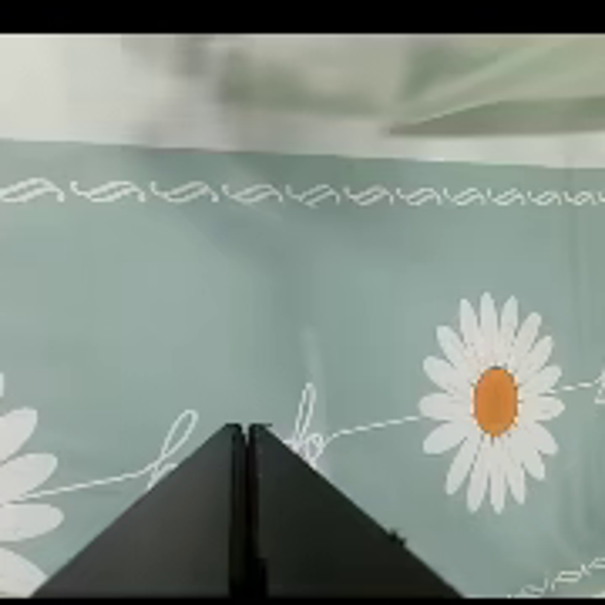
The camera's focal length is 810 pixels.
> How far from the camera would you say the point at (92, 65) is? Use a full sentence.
The point at (92, 65) has a depth from the camera of 0.319 m.
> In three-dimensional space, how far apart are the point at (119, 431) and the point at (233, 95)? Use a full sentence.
From the point at (119, 431) to the point at (233, 95) it is 0.155 m.
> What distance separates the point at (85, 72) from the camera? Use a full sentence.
Measured from the camera, the point at (85, 72) is 0.317 m away.
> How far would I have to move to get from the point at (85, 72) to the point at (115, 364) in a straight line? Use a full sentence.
From the point at (85, 72) to the point at (115, 364) it is 0.116 m.
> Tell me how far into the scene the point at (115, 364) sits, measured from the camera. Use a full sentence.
Measured from the camera, the point at (115, 364) is 0.318 m away.
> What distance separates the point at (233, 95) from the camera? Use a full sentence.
The z-distance from the camera to the point at (233, 95) is 0.360 m.
